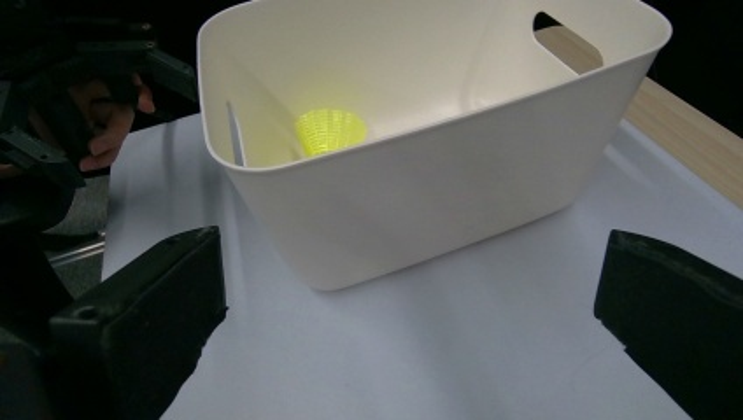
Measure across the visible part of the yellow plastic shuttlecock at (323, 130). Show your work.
Physical span ≈ 6.3 cm
Endpoints: (299, 136), (362, 121)
Apparent span = √((362 - 299)² + (136 - 121)²) = 65 px
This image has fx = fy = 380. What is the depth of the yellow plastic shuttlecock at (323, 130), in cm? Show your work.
Depth = focal length × physical span / apparent span = 380 × 6.3 / 65 = 36.8 cm
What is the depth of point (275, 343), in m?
0.270
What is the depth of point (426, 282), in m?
0.286
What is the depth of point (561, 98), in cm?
19.1
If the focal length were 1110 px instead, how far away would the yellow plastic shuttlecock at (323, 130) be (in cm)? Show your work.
Depth = focal length × physical span / apparent span = 1110 × 6.3 / 65 = 107.6 cm
